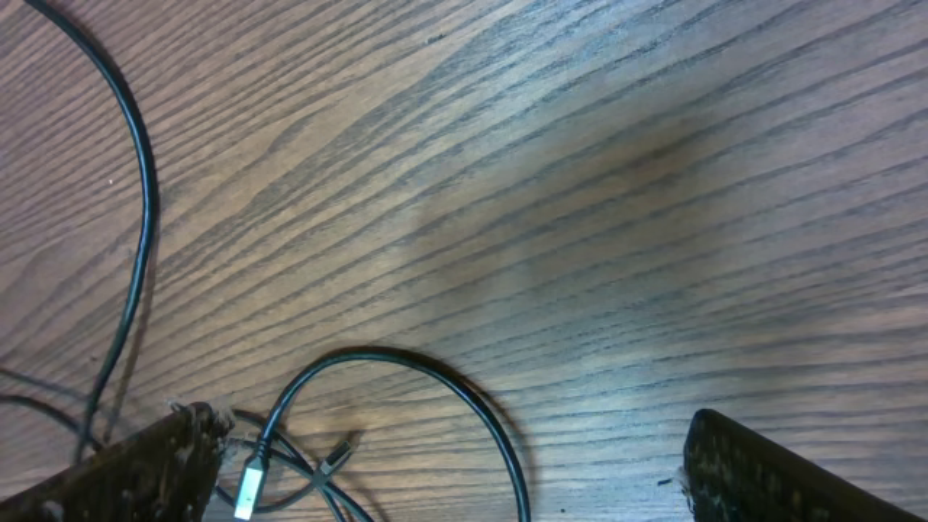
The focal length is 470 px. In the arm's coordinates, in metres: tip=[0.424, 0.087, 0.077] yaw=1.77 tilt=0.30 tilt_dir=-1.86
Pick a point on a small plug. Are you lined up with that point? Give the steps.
Small plug: at (255, 469)
Going straight down, the gripper lands at: (520, 291)
Offset right in the image ≈ -0.116 m
Offset up in the image ≈ -0.095 m
Image right, in the arm's axes = (cos(yaw), sin(yaw)) = (cos(1.77), sin(1.77)) = (-0.198, 0.980)
Image up, in the arm's axes = (-sin(yaw), cos(yaw)) = (-0.980, -0.198)
Move = offset right × image right + offset up × image up = -0.116 × (-0.198, 0.980) + (-0.095) × (-0.980, -0.198) = (0.116, -0.095) m
Goal = tip + move = (0.424, 0.087) + (0.116, -0.095) = (0.540, -0.008) m
Distance to move = √(0.116² + (-0.095)²) = 0.150 m
Lined up (within 0.02 m)? 0.150 ≥ 0.02, so no
